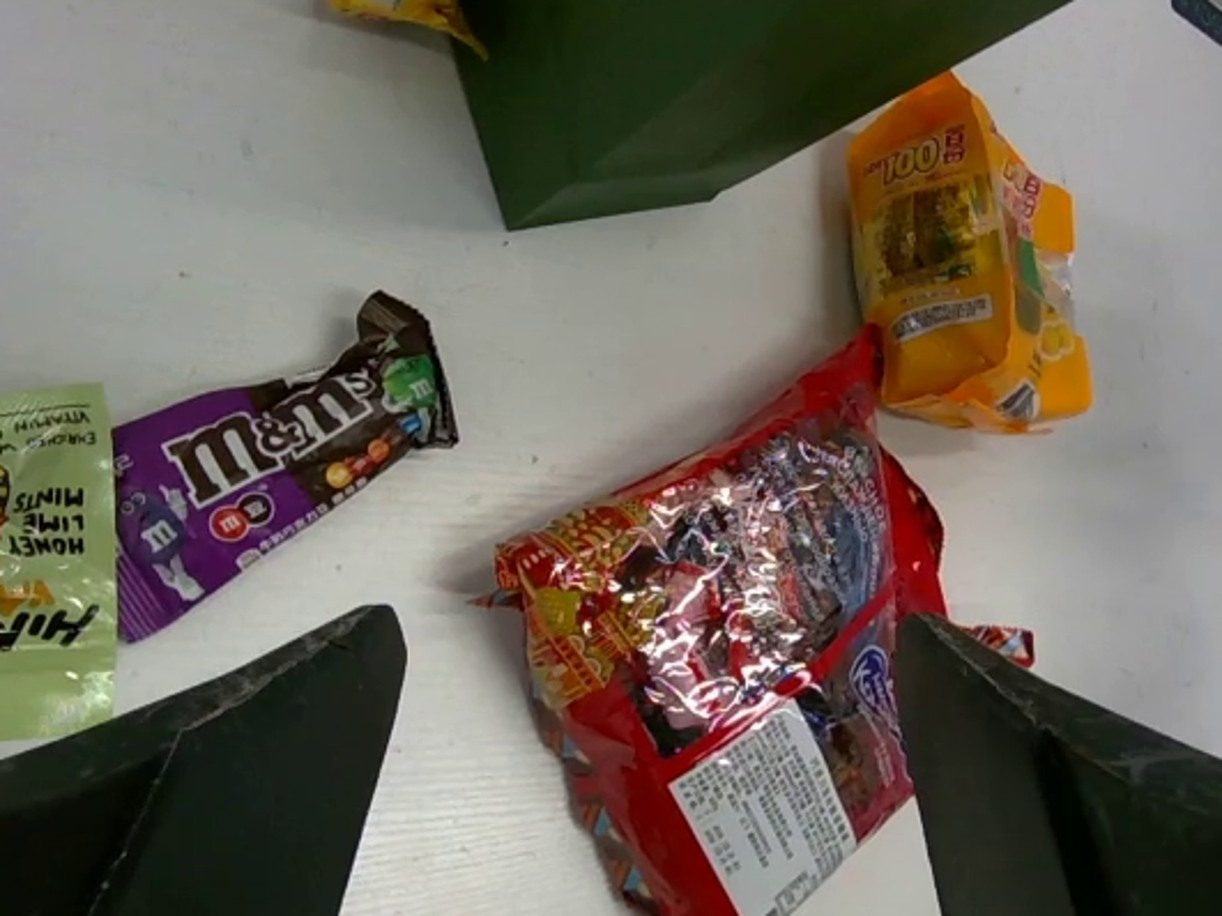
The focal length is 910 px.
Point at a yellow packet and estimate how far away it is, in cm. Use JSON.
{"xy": [965, 238], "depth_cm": 41.6}
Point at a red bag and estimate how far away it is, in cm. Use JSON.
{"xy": [716, 611], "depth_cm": 34.5}
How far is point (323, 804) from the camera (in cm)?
11.9
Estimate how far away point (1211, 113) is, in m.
0.734
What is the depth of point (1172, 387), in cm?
66.4
